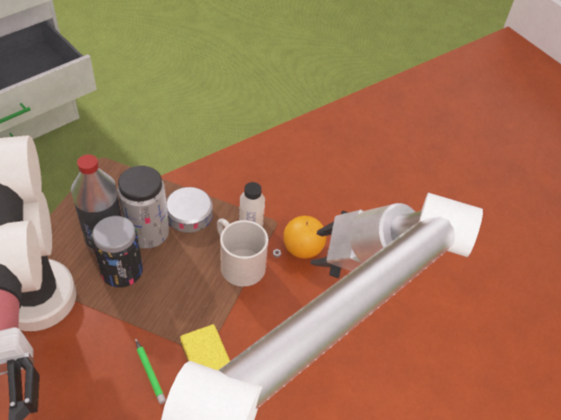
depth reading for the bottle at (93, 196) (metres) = 1.04
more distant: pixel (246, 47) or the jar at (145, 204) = pixel (246, 47)
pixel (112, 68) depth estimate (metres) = 2.51
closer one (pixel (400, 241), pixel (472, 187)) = pixel (400, 241)
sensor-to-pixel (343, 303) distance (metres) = 0.59
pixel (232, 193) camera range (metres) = 1.26
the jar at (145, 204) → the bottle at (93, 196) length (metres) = 0.08
